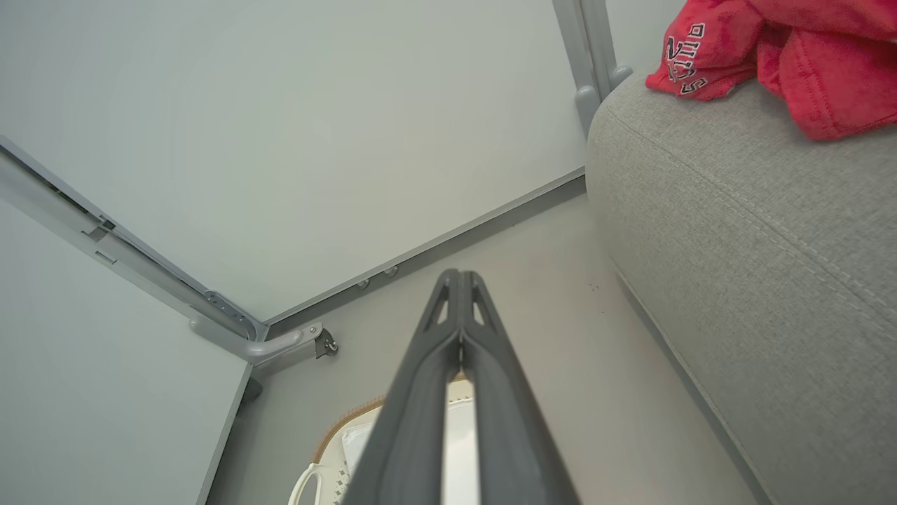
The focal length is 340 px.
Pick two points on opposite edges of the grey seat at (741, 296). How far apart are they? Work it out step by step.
Real size ≈ 31.1 cm
Edges: (741, 85), (741, 454)
Size in the image = 454 − 85 = 369 px
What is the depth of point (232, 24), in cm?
53.8
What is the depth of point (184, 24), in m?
0.527
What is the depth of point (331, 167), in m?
0.724
